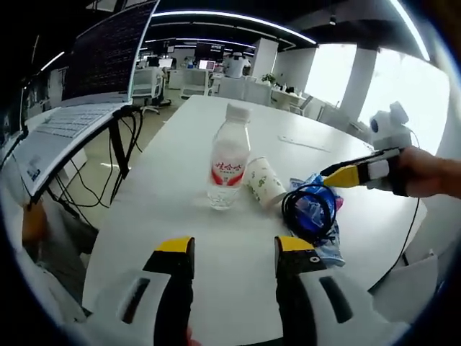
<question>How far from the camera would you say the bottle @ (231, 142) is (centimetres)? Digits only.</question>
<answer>18.7</answer>
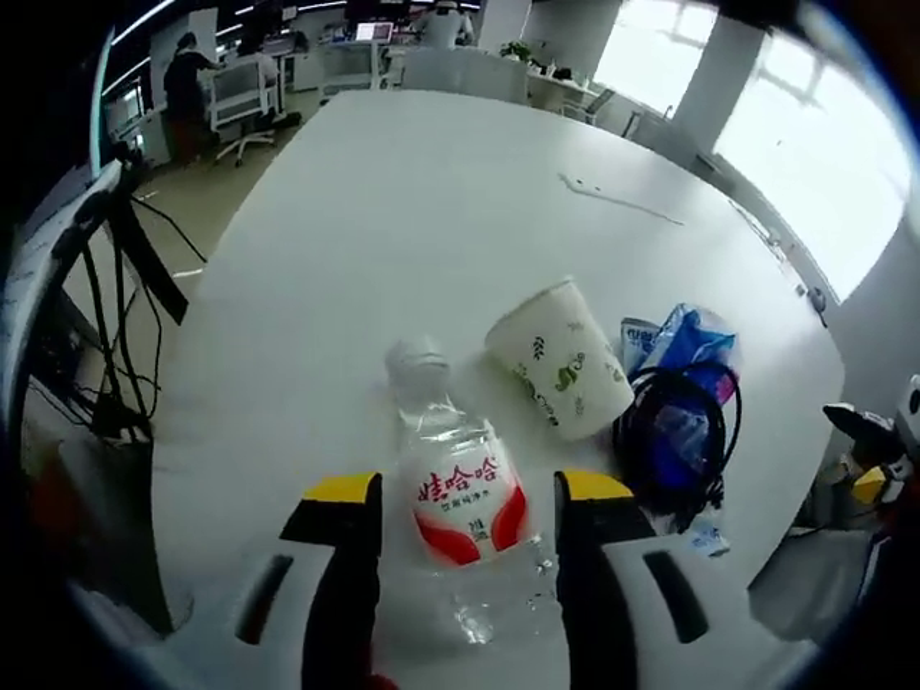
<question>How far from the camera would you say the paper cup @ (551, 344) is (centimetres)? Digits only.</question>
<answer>15.4</answer>
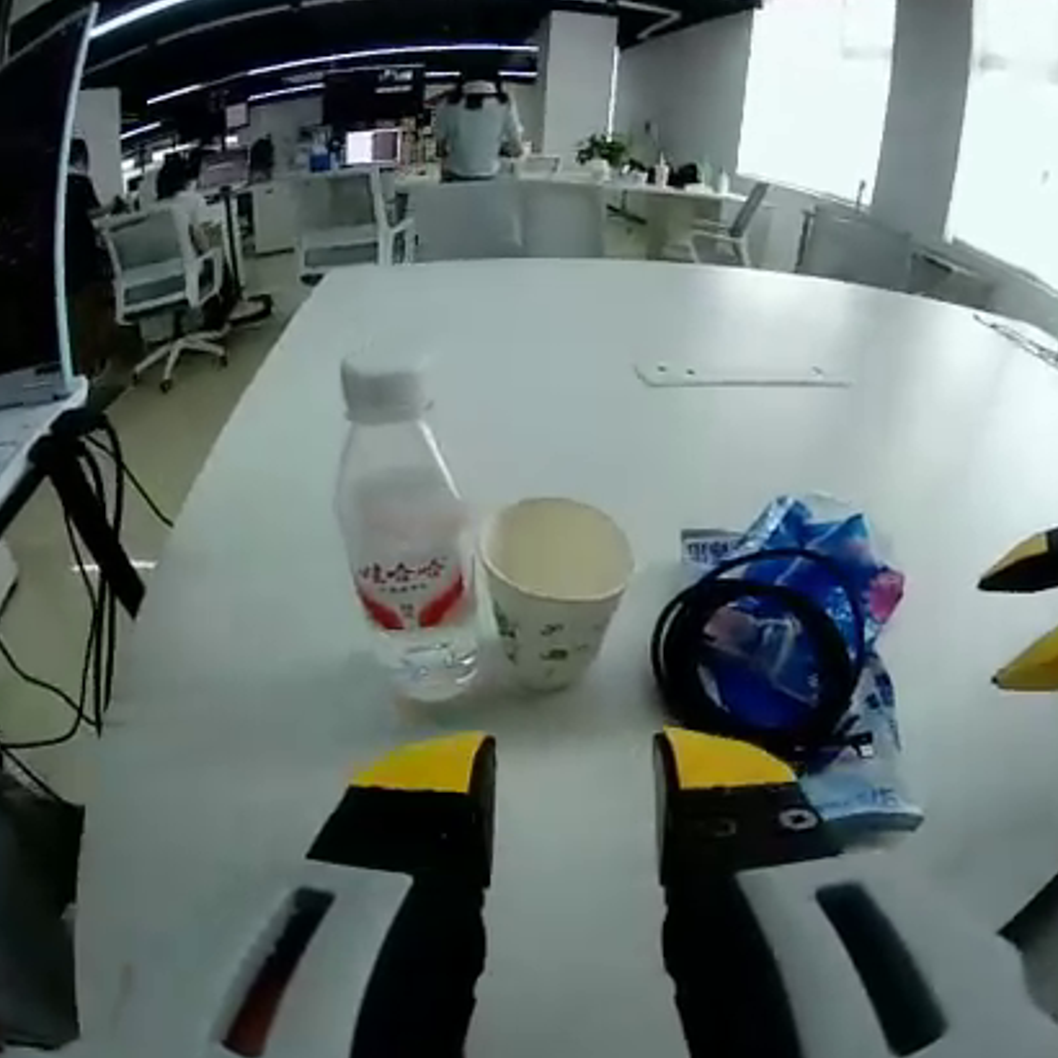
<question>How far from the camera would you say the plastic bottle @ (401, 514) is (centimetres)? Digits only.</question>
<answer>19.0</answer>
